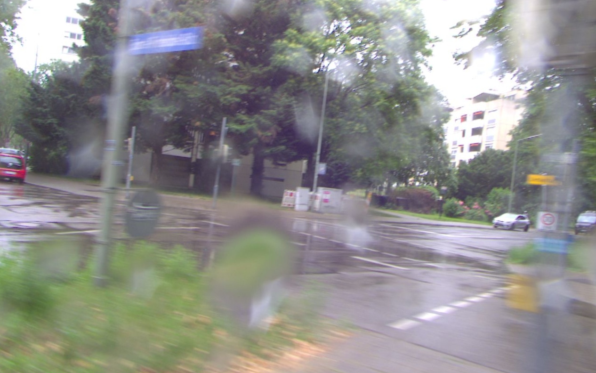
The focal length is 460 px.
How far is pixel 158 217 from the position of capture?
575 cm

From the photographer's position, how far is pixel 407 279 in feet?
29.4

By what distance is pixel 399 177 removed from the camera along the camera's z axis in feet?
198

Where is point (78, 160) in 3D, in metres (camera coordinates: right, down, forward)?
(-17.13, -1.93, 37.48)

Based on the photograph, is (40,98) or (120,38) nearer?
(120,38)

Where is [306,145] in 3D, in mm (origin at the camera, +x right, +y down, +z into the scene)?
(622, -2632, 31010)

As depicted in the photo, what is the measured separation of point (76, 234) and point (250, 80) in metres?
21.3

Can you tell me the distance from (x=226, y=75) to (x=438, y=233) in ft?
51.4

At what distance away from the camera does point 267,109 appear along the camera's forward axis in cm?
3016

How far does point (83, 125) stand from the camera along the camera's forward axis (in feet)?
115

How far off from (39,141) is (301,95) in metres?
19.4

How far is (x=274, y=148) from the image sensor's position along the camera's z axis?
93.9ft

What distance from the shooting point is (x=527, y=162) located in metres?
58.5

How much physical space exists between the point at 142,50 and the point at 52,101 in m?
33.3

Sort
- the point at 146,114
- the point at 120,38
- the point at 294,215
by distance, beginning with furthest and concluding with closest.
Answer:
1. the point at 146,114
2. the point at 294,215
3. the point at 120,38

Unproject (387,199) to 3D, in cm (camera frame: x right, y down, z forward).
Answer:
(979, 139, 4992)

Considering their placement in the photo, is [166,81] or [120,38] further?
[166,81]

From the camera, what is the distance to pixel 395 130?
115 feet

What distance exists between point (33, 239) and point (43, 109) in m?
29.6

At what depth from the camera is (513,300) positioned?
814 centimetres

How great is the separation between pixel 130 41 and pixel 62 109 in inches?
1297

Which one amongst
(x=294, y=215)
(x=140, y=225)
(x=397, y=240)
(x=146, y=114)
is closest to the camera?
(x=140, y=225)

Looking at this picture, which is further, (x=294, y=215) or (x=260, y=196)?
(x=260, y=196)
